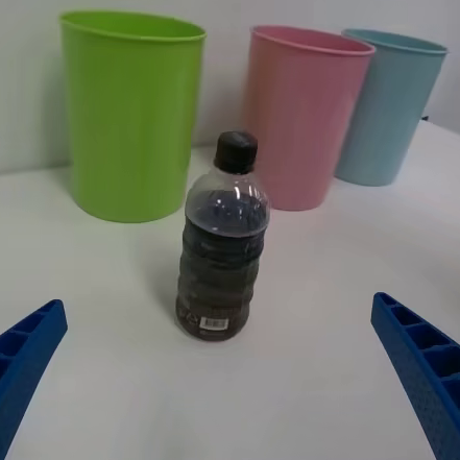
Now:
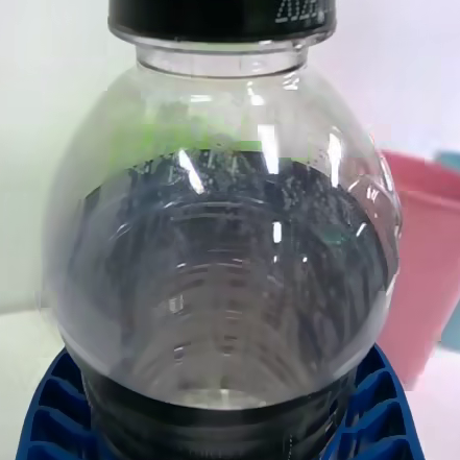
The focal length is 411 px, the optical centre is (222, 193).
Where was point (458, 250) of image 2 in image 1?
[333, 83]
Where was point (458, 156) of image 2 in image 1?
[371, 31]
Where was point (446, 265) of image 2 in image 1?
[326, 96]
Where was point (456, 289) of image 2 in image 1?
[339, 117]
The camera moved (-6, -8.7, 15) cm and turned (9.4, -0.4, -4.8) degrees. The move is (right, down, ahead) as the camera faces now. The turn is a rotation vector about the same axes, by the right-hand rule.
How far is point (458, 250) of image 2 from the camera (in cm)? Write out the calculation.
In image 1: (333, 83)
Lens distortion: small
With the camera's turn undone = (333, 83) rotated by (-9.4, 0.4, 4.8) degrees = (339, 162)
Parallax in x = 339 - 458 = -119 px
Pixels from centre = 339 - 222 = 117 px
Depth = (focal length * move right - pixels from centre * move ahead) / parallax = (411 * (-6) - 117 * 15) / (-119) = (-2466 - 1755) / (-119) = -4221 / (-119) = 35.5 cm
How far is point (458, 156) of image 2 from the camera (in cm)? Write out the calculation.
In image 1: (371, 31)
Lens distortion: small
With the camera's turn undone = (371, 31) rotated by (-9.4, 0.4, 4.8) degrees = (377, 117)
Parallax in x = 377 - 458 = -81 px
Pixels from centre = 377 - 222 = 155 px
Depth = (focal length * move right - pixels from centre * move ahead) / parallax = (411 * (-6) - 155 * 15) / (-81) = (-2466 - 2325) / (-81) = -4791 / (-81) = 59.1 cm
